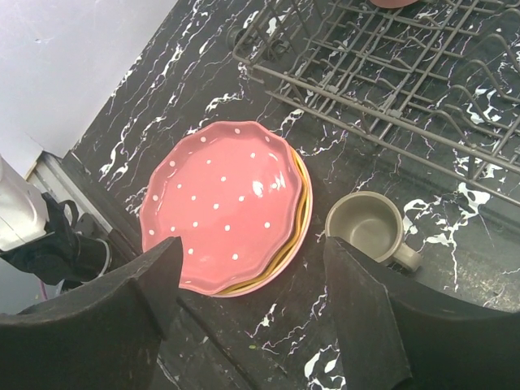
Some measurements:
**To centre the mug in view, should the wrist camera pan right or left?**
Right.

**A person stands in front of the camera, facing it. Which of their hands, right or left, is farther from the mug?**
Right.

